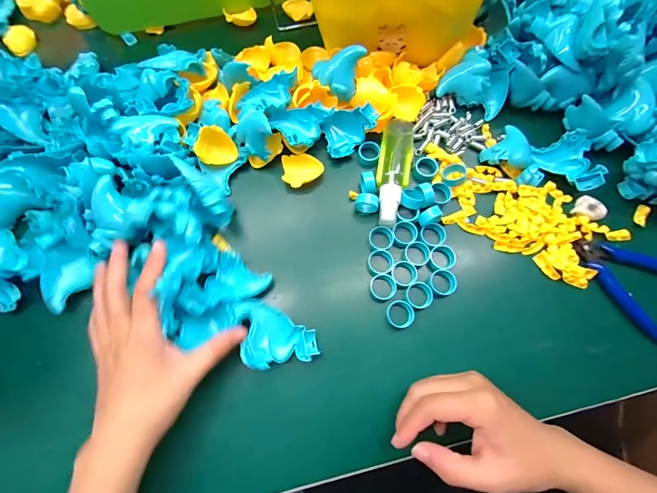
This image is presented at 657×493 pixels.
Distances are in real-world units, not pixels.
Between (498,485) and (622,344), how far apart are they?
0.198 metres

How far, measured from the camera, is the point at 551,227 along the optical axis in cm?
33.5

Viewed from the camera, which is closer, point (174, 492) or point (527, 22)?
point (174, 492)

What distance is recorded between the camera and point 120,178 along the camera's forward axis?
1.103 ft

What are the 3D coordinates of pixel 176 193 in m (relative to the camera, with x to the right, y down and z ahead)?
(-0.141, -0.049, 0.292)

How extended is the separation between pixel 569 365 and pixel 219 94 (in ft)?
1.547

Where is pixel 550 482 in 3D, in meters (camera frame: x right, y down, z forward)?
(0.158, 0.168, 0.225)

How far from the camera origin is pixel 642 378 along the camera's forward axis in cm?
29.0

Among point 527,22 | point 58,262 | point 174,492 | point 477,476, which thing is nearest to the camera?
point 477,476

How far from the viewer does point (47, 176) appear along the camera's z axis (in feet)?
1.097

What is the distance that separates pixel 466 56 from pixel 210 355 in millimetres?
428

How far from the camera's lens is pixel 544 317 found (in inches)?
12.39

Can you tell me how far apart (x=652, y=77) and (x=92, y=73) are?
2.102ft

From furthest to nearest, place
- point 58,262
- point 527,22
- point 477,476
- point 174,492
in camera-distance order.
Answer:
point 527,22, point 58,262, point 174,492, point 477,476

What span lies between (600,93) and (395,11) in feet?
0.815

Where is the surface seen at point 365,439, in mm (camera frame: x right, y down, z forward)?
(34, 178, 291)

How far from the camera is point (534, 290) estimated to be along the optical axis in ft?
1.053

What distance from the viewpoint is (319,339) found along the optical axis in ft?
1.081

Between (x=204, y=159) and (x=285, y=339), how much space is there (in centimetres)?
21.2

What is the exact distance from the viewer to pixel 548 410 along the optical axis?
11.66 inches

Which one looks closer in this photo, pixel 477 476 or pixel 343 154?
pixel 477 476

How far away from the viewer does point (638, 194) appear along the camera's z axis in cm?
33.7

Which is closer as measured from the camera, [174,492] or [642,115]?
[174,492]
